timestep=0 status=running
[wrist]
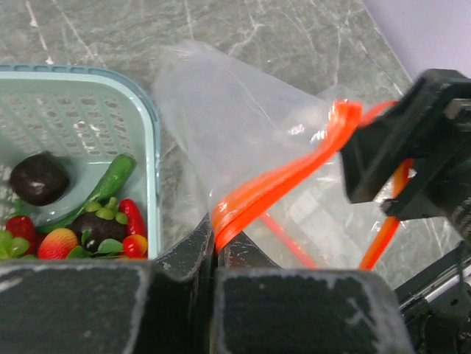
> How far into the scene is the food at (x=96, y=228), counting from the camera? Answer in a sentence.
Seen from the camera, the food at (x=96, y=228) lies at a depth of 318 mm.
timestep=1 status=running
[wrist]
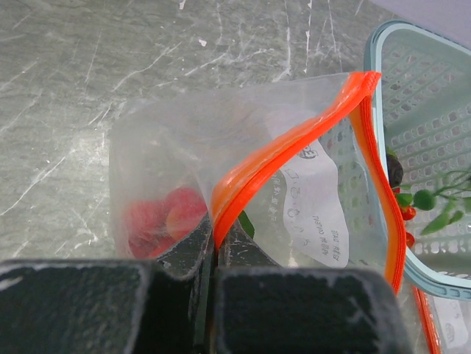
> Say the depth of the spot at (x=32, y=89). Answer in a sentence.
The spot at (x=32, y=89) appears at a camera distance of 342 mm.
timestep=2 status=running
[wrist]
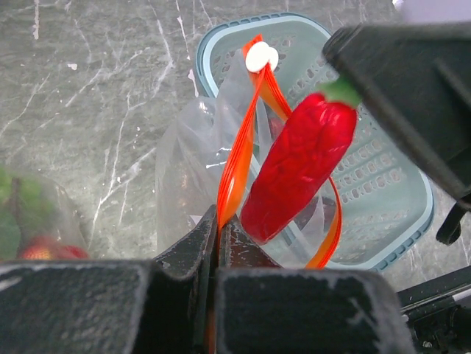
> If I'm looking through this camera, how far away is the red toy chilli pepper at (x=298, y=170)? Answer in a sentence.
The red toy chilli pepper at (x=298, y=170) sits 125 mm from the camera.
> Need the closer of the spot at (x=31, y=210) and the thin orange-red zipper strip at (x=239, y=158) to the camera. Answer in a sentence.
For the spot at (x=31, y=210) versus the thin orange-red zipper strip at (x=239, y=158), closer to the camera is the thin orange-red zipper strip at (x=239, y=158).
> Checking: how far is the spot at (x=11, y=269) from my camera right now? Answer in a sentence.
In this image, the depth of the spot at (x=11, y=269) is roughly 34 mm.
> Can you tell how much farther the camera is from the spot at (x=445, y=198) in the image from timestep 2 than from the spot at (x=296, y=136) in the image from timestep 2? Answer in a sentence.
The depth gap between the spot at (x=296, y=136) in the image from timestep 2 and the farther spot at (x=445, y=198) in the image from timestep 2 is 450 mm.
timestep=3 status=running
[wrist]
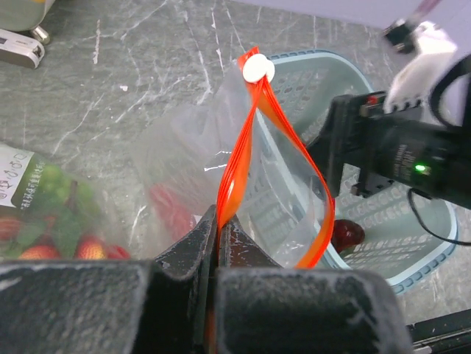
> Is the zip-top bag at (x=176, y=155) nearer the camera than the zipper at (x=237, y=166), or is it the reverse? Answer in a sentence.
Comparing how far the zip-top bag at (x=176, y=155) and the zipper at (x=237, y=166) are from the camera, the nearer is the zipper.
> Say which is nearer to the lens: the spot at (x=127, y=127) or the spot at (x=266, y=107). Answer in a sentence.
Weighing the spot at (x=127, y=127) against the spot at (x=266, y=107) for camera distance, the nearer is the spot at (x=266, y=107).
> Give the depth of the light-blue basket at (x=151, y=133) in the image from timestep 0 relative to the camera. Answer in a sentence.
The distance between the lens and the light-blue basket at (x=151, y=133) in the image from timestep 0 is 256 mm.
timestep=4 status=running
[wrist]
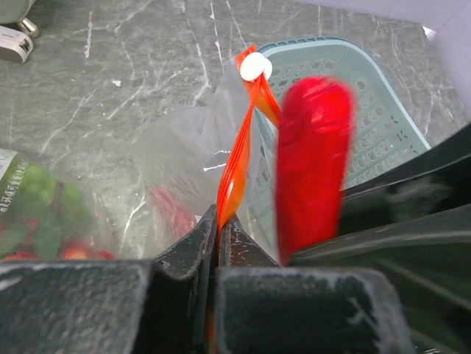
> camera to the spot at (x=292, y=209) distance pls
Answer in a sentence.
From the lens, the spot at (x=292, y=209) is about 108 mm away.
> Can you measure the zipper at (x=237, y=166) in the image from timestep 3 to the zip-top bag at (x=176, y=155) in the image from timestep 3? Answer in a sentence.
Measured point to point, the zipper at (x=237, y=166) in the image from timestep 3 and the zip-top bag at (x=176, y=155) in the image from timestep 3 are 331 mm apart.
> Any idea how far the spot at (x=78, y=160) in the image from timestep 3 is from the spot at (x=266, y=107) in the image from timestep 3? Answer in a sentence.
A straight line from the spot at (x=78, y=160) in the image from timestep 3 to the spot at (x=266, y=107) in the image from timestep 3 would be 343 mm long.
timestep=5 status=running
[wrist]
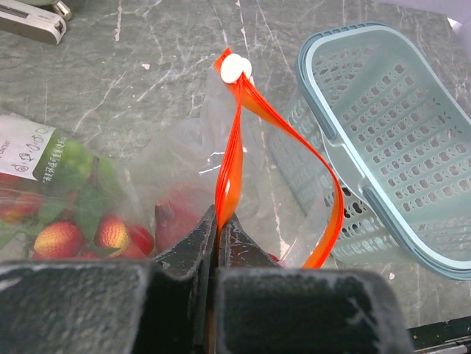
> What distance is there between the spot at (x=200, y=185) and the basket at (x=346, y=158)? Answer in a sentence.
Going straight from the spot at (x=200, y=185) to the basket at (x=346, y=158) covers 187 mm.
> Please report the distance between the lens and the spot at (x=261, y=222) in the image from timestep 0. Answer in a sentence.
As far as I can tell, the spot at (x=261, y=222) in the image from timestep 0 is 429 mm from the camera.
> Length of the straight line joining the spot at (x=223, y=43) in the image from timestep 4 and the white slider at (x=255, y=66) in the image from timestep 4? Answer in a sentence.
The estimated distance from the white slider at (x=255, y=66) in the image from timestep 4 to the spot at (x=223, y=43) in the image from timestep 4 is 445 mm.
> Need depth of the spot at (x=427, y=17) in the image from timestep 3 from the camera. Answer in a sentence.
The distance from the camera to the spot at (x=427, y=17) in the image from timestep 3 is 775 mm.
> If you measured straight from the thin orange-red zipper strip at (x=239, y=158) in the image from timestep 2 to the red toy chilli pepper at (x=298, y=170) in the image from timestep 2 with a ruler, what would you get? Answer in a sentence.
distance from the thin orange-red zipper strip at (x=239, y=158) in the image from timestep 2 to the red toy chilli pepper at (x=298, y=170) in the image from timestep 2 is roughly 26 mm
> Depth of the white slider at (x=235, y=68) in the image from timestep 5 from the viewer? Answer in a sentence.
The white slider at (x=235, y=68) in the image from timestep 5 is at a depth of 156 mm.
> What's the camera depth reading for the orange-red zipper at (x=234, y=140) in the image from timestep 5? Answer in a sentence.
The z-distance from the camera to the orange-red zipper at (x=234, y=140) in the image from timestep 5 is 130 mm.
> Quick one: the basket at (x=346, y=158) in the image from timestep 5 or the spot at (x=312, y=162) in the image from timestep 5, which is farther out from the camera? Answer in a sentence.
Of the spot at (x=312, y=162) in the image from timestep 5 and the basket at (x=346, y=158) in the image from timestep 5, the one sitting further away is the spot at (x=312, y=162) in the image from timestep 5.
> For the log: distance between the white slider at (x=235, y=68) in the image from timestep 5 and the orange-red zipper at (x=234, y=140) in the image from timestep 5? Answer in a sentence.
A string stretched from the white slider at (x=235, y=68) in the image from timestep 5 to the orange-red zipper at (x=234, y=140) in the image from timestep 5 would measure 50 mm.
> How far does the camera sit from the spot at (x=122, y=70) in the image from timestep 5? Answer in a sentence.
The camera depth at the spot at (x=122, y=70) in the image from timestep 5 is 445 mm.
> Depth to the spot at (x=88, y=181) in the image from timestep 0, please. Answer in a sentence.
The z-distance from the camera to the spot at (x=88, y=181) in the image from timestep 0 is 395 mm.
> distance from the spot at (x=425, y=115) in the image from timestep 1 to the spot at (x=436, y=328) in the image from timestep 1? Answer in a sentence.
The segment joining the spot at (x=425, y=115) in the image from timestep 1 and the spot at (x=436, y=328) in the image from timestep 1 has a length of 311 mm.
